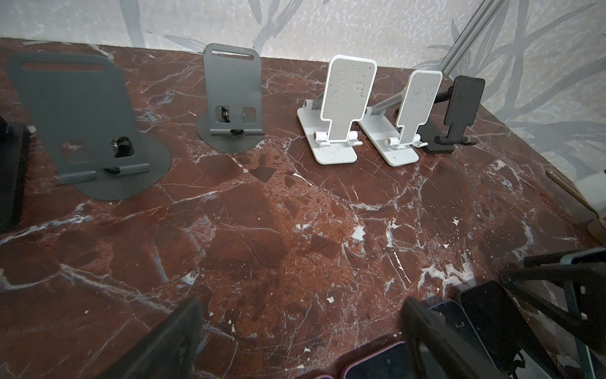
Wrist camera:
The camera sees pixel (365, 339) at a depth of 0.184 meters.
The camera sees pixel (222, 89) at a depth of 0.220 meters.
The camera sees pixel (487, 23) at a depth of 0.585 meters.
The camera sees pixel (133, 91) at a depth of 0.280 meters.
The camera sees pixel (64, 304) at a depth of 0.149 meters.
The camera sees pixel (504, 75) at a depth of 0.573 meters.
